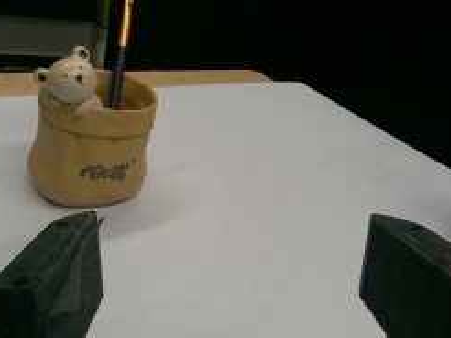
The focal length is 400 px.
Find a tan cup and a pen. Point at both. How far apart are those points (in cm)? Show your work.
Tan cup: at (88, 151), depth: about 25.8 cm
Pen: at (118, 72), depth: about 28.8 cm
Difference across the image: about 6.4 cm
Depth difference = 28.8 - 25.8 = 3.0 cm
Distance = sqrt(difference across the image^2 + depth difference^2) = sqrt(6.4^2 + 3.0^2) = 7.1 cm
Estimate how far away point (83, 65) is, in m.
0.229
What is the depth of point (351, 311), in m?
0.278
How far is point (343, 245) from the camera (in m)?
0.339
